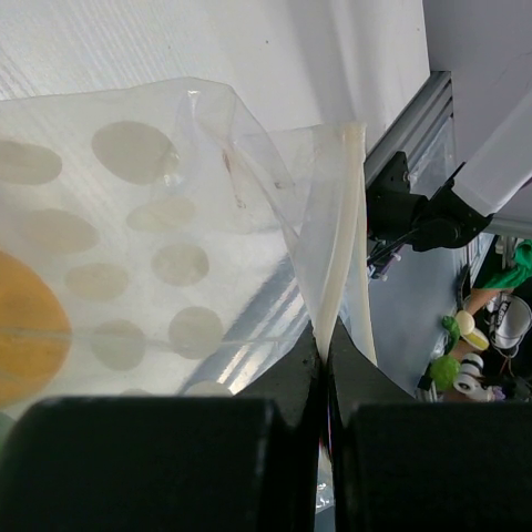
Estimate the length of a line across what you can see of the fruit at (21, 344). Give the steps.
Physical size ≈ 8.0 cm
Edge pixels: (21, 263), (21, 399)
Size in pixels = 399 − 263 = 136 px
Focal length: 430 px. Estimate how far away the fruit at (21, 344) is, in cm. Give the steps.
Depth = focal length × physical size / size in pixels = 430 × 8.0 / 136 = 25.3 cm
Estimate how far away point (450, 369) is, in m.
0.93
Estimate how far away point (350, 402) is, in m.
0.08
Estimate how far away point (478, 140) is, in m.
0.76
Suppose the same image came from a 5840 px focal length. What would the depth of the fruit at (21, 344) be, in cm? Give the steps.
Depth = focal length × physical size / size in pixels = 5840 × 8.0 / 136 = 343.5 cm
